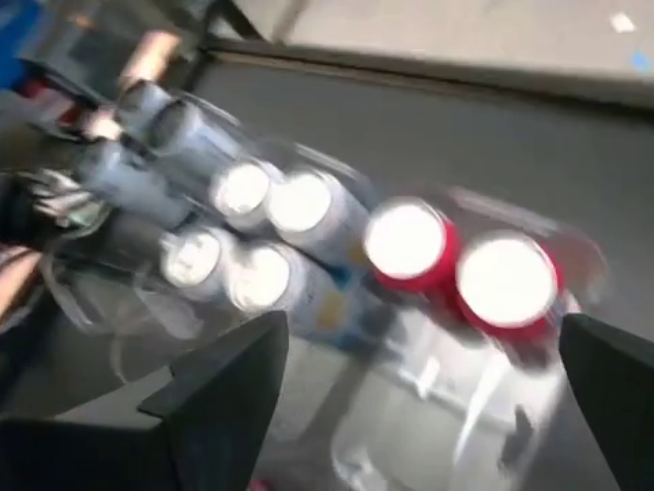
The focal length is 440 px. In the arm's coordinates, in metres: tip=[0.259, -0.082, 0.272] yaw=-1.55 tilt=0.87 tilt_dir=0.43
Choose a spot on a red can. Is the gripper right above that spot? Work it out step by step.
Red can: pixel (510, 274)
Where the gripper would land: (550, 402)
Error right in the image ≈ -0.001 m
Error up in the image ≈ 0.064 m
Image right, in the arm's axes = (cos(yaw), sin(yaw)) = (cos(-1.55), sin(-1.55)) = (0.021, -1.000)
Image up, in the arm's axes = (-sin(yaw), cos(yaw)) = (1.000, 0.021)
Move = error right × image right + error up × image up = -0.001 × (0.021, -1.000) + 0.064 × (1.000, 0.021) = (0.064, 0.002) m
Target = tip + move = (0.259, -0.082) + (0.064, 0.002) = (0.323, -0.080) m
Length of the move = √(0.064² + 0.002²) = 0.064 m
Lined up (within 0.02 m)? 0.064 ≥ 0.02, so no
